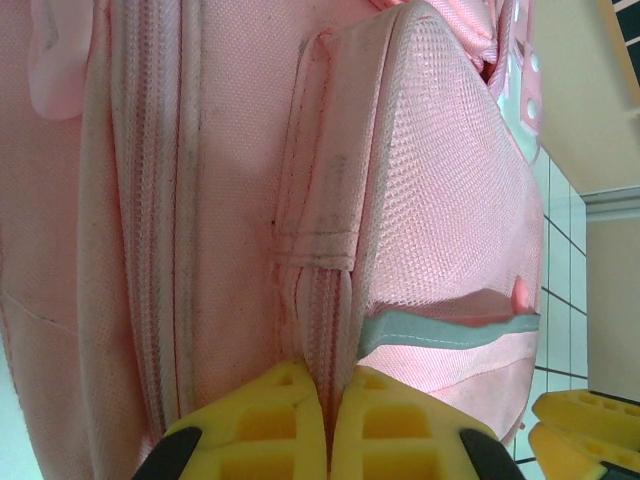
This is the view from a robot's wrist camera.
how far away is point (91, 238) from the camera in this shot The camera is 82 millimetres from point (91, 238).
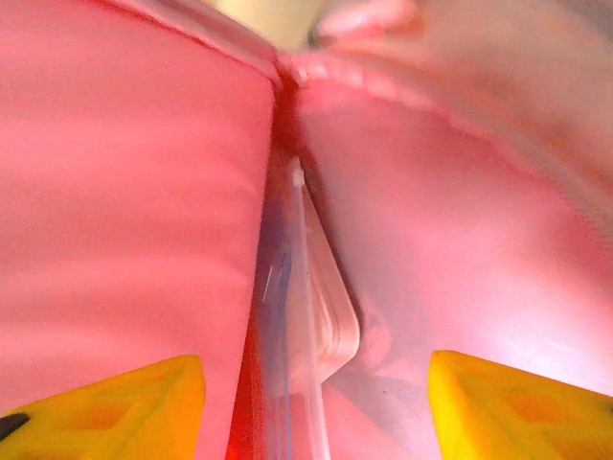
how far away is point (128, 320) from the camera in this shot The camera is 164 millimetres from point (128, 320).
